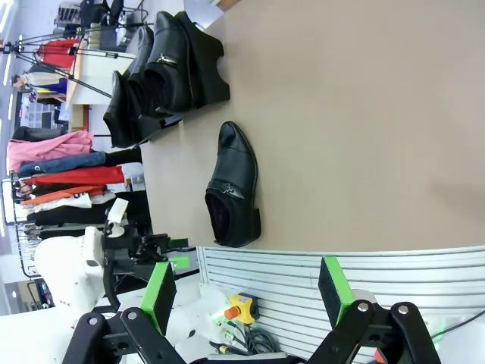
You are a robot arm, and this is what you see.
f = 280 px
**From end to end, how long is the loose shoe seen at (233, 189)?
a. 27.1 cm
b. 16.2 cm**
a

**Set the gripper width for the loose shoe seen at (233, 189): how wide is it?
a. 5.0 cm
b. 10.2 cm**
b

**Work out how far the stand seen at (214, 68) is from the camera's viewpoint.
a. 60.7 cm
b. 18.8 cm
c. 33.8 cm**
a

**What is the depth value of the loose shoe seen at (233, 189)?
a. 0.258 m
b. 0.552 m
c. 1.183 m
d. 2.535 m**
b

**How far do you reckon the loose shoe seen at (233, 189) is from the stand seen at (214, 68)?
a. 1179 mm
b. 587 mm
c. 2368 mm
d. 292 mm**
d

